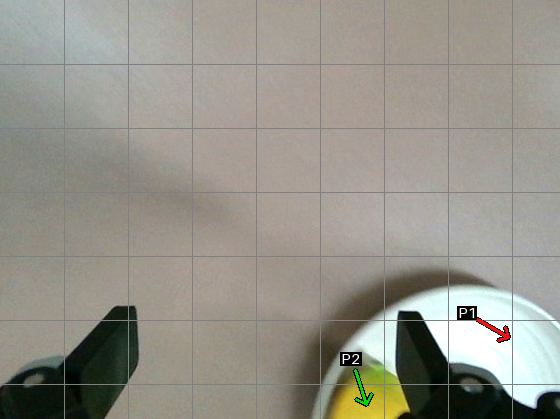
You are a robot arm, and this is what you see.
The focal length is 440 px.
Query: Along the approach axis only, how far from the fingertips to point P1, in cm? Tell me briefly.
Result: Close to 10.5 cm.
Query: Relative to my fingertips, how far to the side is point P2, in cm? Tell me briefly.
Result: Should be 5.0 cm right.
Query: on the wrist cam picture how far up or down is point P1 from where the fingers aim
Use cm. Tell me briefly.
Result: It's 5.4 cm down.
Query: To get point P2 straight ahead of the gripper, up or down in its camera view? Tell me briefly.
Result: Go down to aim at point P2.
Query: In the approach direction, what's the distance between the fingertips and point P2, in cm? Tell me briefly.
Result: Roughly 7.6 cm ahead of the tips.
